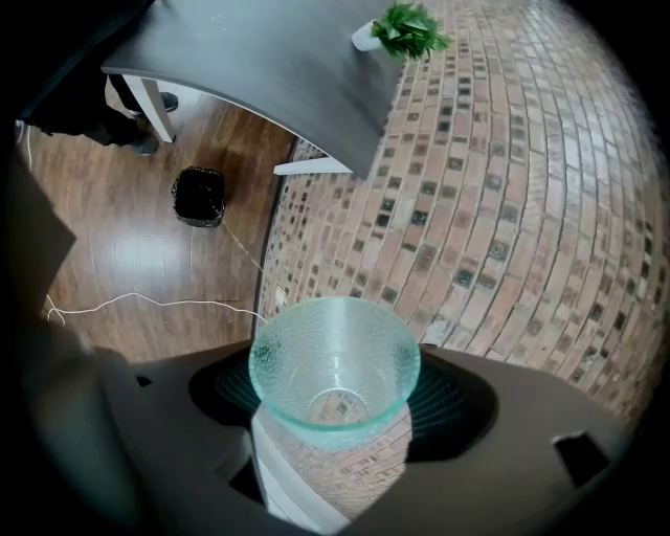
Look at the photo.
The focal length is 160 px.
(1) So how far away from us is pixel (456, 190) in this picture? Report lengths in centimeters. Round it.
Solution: ~36 cm
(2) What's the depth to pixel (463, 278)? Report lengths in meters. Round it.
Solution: ~0.35 m
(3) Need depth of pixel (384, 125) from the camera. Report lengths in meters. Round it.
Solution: ~0.50 m
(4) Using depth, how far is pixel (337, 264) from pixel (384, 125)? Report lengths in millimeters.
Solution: ~610 mm
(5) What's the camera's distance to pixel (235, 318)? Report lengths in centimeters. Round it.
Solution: ~118 cm
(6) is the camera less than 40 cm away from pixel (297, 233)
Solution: No
